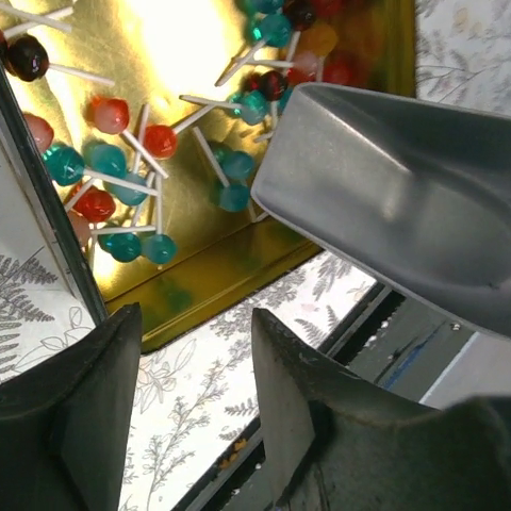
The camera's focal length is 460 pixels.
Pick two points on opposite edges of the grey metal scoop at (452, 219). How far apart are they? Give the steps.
Real size ≈ 7.6 cm
Endpoints: (419, 299), (497, 115)
Size in the image = √((497 - 419)² + (299 - 115)²) = 200 px
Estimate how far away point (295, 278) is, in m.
0.284
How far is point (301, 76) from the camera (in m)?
0.219
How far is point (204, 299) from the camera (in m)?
0.192
